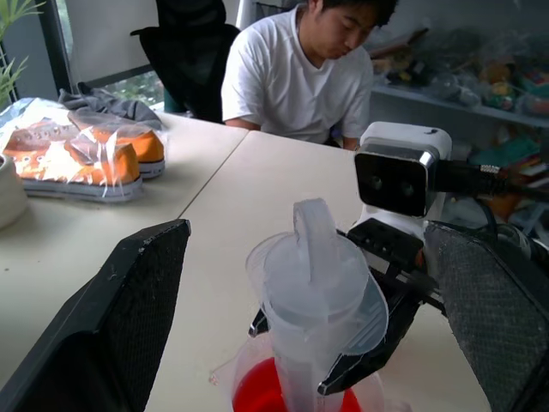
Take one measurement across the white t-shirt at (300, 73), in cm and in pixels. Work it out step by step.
Real size ≈ 44.6 cm
Edges: (228, 59), (371, 88)
Apparent size = √((371 - 228)² + (88 - 59)²) = 146 px
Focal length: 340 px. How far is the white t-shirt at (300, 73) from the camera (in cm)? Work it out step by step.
Depth = focal length · real size / apparent size = 340 · 44.6 / 146 = 103.9 cm
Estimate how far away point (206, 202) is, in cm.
51.7
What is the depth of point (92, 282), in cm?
6.5
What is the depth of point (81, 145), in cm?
48.2
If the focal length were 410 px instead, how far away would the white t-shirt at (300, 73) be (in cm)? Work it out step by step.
Depth = focal length · real size / apparent size = 410 · 44.6 / 146 = 125.2 cm
